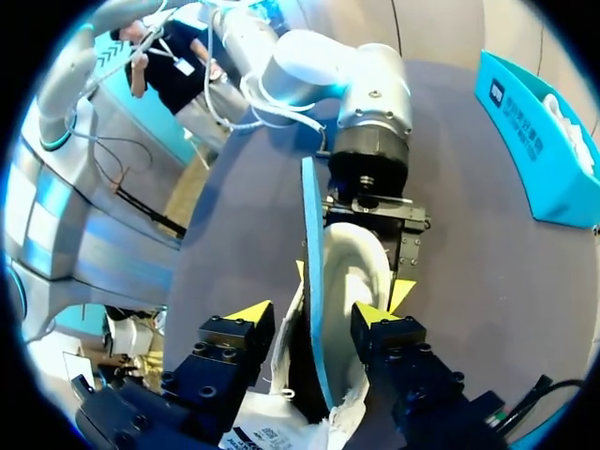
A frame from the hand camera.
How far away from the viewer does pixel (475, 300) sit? around 16.6 cm
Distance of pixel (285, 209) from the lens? around 29.4 cm
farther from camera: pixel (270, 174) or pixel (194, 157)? pixel (194, 157)
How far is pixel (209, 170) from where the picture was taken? around 172.9 cm
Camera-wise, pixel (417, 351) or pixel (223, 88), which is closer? pixel (417, 351)
